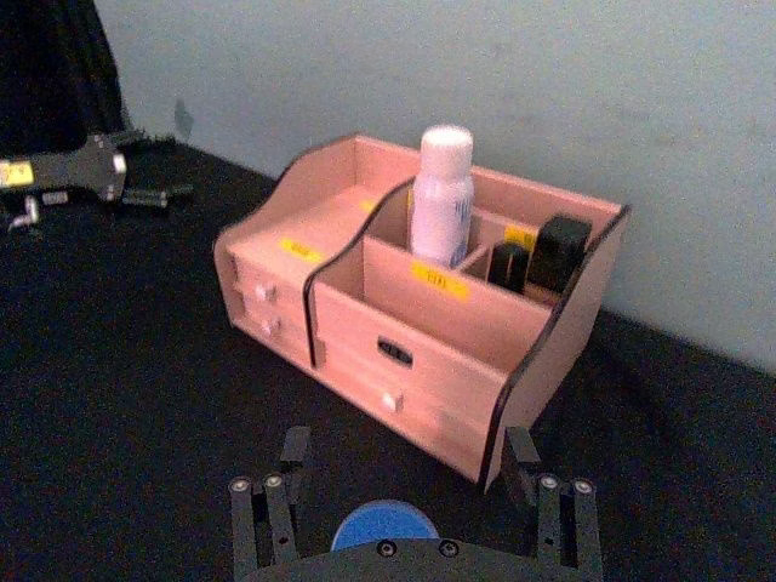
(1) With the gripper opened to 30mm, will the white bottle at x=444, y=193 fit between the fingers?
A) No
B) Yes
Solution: A
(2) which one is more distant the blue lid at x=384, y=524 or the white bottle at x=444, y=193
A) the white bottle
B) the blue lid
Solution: A
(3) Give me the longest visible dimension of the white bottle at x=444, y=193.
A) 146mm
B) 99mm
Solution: B
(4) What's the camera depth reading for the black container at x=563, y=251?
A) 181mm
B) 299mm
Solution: B
